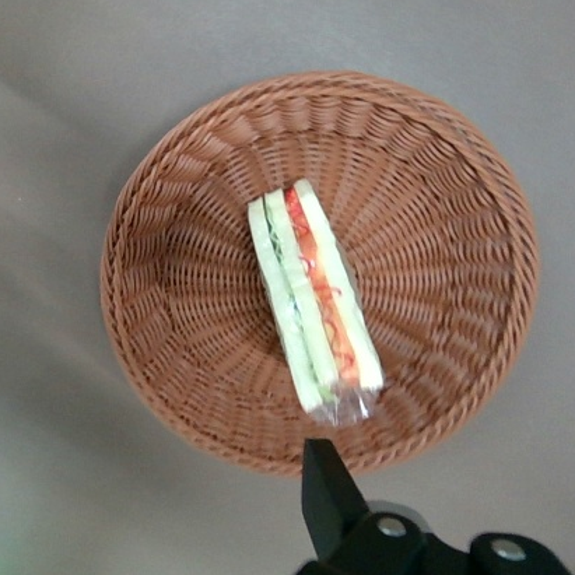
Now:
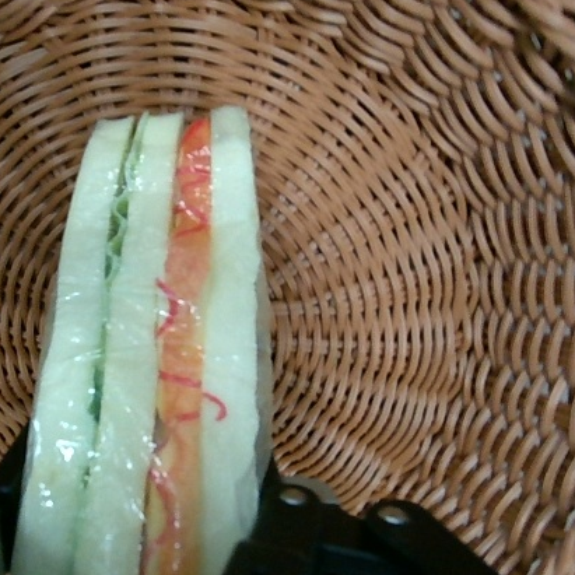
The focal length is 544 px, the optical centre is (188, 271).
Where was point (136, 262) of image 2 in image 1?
[289, 253]
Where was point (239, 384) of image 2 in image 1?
[342, 280]
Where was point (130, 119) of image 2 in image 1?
[261, 198]
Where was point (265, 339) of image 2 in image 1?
[346, 264]
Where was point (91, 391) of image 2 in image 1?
[292, 302]
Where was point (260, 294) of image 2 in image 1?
[339, 248]
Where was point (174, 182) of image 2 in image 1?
[289, 218]
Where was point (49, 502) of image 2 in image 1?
[294, 339]
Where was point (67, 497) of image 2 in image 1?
[299, 335]
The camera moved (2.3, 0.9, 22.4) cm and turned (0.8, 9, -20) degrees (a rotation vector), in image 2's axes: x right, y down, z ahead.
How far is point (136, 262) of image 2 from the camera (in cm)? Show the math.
In image 1: (289, 253)
Lens distortion: small
Corrected for the turn = (289, 253) rotated by (-0.8, -9, 20) degrees = (203, 281)
Disparity in x = 203 - 136 = 67 px
Pixels from centre = 203 - 188 = 15 px
Depth = (focal length * move right - pixels from centre * move ahead) / disparity = (544 * 2.3 - 15 * 22.4) / 67 = (1251.2 - 336) / 67 = 915.2 / 67 = 13.7 cm
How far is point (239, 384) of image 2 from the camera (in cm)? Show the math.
In image 1: (342, 280)
Lens distortion: small
Corrected for the turn = (342, 280) rotated by (-0.8, -9, 20) degrees = (242, 323)
Disparity in y = 323 - 384 = -61 px
Pixels from centre = 323 - 271 = 52 px
Depth = (focal length * move down - pixels from centre * move ahead) / disparity = (544 * 0.9 - 52 * 22.4) / (-61) = (489.6 - 1164.8) / (-61) = -675.2 / (-61) = 11.1 cm
